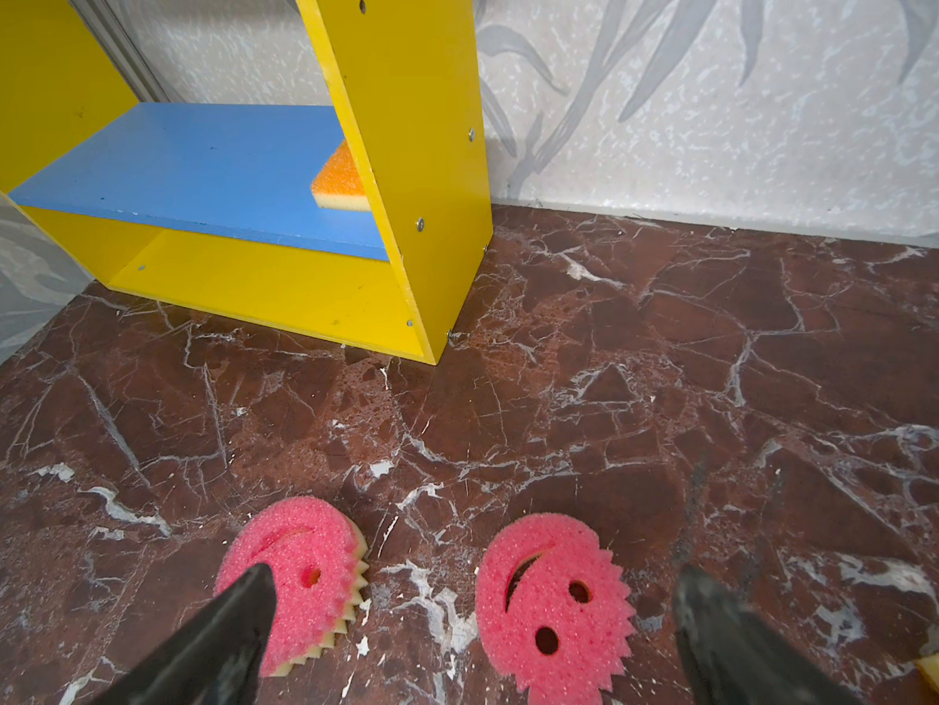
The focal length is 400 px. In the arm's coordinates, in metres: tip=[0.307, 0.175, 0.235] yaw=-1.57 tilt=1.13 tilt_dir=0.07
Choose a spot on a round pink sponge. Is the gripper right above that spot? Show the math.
Round pink sponge: pixel (556, 610)
Where the gripper would land: (513, 643)
Error right in the image ≈ 0.029 m
Error up in the image ≈ 0.016 m
Image right, in the arm's axes = (cos(yaw), sin(yaw)) = (cos(-1.57), sin(-1.57)) = (0.001, -1.000)
Image up, in the arm's axes = (-sin(yaw), cos(yaw)) = (1.000, 0.001)
Move = error right × image right + error up × image up = 0.029 × (0.001, -1.000) + 0.016 × (1.000, 0.001) = (0.016, -0.029) m
New position = tip + move = (0.307, 0.175) + (0.016, -0.029) = (0.323, 0.146) m
Length of the move = √(0.016² + (-0.029)²) = 0.033 m
Lined up (within 0.02 m)? 0.033 ≥ 0.02, so no
